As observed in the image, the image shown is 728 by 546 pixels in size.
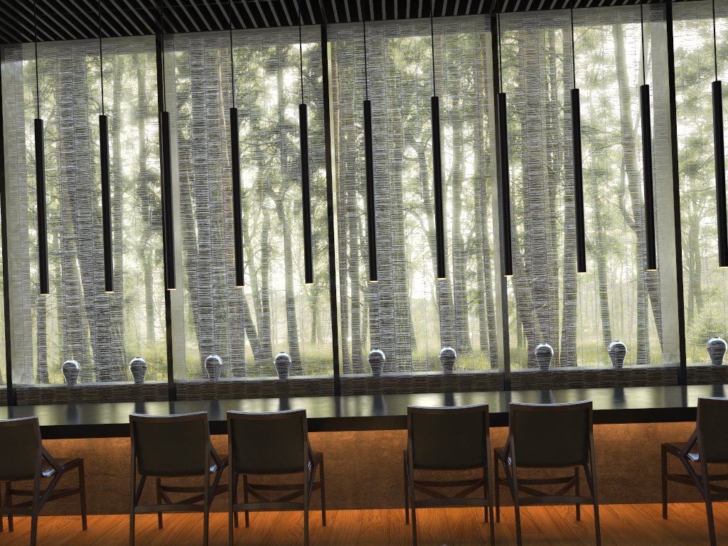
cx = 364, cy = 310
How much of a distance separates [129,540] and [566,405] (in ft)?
8.46

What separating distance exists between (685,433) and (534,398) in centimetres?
100

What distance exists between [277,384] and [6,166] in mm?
3204

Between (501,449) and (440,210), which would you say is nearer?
(501,449)

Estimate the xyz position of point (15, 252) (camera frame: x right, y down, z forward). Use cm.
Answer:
(-325, -54, 587)

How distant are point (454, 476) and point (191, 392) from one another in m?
2.62

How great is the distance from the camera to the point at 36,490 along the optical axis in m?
3.66

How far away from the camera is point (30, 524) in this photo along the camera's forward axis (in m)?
4.31

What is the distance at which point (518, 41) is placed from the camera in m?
18.4

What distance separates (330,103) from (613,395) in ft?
11.3

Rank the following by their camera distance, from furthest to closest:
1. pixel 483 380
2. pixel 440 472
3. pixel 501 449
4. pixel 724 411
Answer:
pixel 483 380 → pixel 440 472 → pixel 501 449 → pixel 724 411

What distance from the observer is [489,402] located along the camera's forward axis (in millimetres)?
4437

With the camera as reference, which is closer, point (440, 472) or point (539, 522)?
point (539, 522)

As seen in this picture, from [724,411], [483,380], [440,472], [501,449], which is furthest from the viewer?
[483,380]

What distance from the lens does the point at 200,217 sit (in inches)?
743

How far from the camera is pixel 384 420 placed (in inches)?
158

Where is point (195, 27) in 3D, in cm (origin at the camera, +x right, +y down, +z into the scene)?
(-151, -253, 563)

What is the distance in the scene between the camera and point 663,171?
216 inches

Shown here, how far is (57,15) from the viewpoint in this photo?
5.35 m

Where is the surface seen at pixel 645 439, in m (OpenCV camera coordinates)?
(1.90, 0.88, 4.26)

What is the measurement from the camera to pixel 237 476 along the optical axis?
3.78m

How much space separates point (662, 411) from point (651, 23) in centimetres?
379

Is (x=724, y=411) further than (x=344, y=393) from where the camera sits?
No
